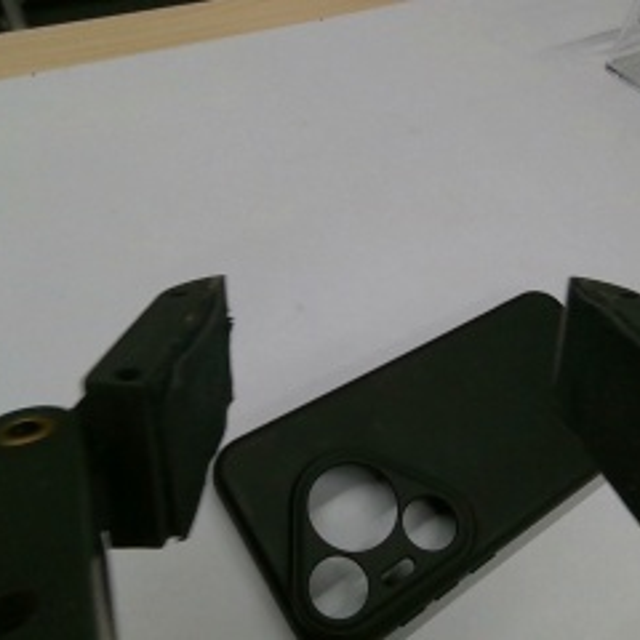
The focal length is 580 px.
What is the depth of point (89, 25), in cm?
41.9
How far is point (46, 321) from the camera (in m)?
0.232
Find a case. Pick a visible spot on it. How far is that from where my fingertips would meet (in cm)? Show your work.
Where the fingertips would meet: pixel (411, 330), depth: about 11.2 cm
Case: pixel (462, 401), depth: about 22.0 cm
Ahead = object depth - fingertip depth = 22.0 - 11.2 = 10.8 cm
Right of the fingertips: about 2.9 cm
Down from the fingertips: about 2.9 cm
Straight-line distance = sqrt(ahead^2 + right^2 + down^2) = sqrt(10.8^2 + 2.9^2 + 2.9^2) = 11.6 cm
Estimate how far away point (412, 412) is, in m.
0.215
